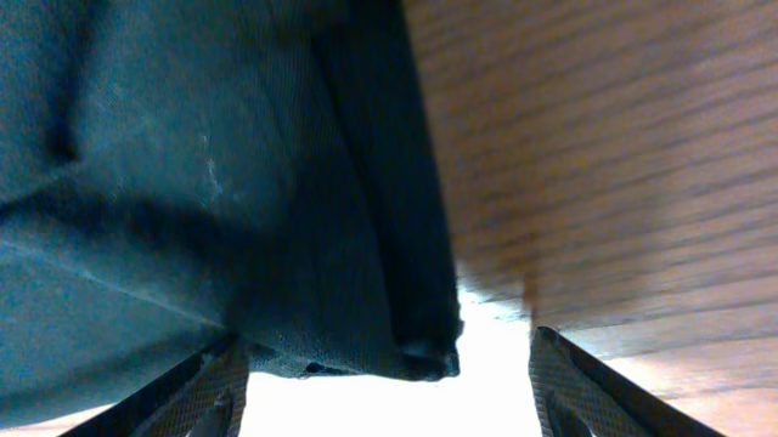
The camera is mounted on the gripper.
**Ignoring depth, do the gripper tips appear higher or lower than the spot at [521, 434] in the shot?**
Higher

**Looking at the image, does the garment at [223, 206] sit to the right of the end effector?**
Nope

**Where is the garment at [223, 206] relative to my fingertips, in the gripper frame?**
3.8 cm to the left, 3.5 cm up, 1.2 cm forward

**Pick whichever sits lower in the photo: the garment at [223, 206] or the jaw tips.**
The jaw tips

